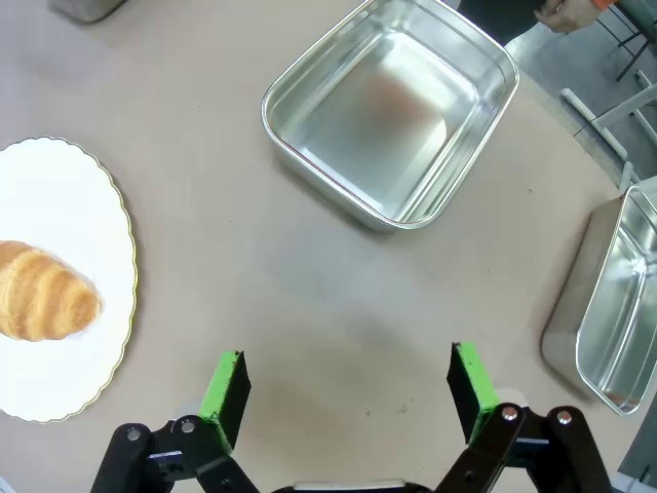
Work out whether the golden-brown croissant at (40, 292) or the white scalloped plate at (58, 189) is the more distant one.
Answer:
It would be the white scalloped plate.
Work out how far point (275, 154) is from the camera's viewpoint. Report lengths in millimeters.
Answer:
I'd say 261 millimeters.
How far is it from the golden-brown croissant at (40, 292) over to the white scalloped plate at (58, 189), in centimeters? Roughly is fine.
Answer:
~9 centimeters
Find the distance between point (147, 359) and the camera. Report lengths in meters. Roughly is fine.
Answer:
Around 0.23 meters.
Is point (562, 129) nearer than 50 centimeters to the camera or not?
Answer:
Yes
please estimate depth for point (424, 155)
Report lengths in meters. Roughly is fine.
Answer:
The camera is 0.28 meters from point (424, 155).
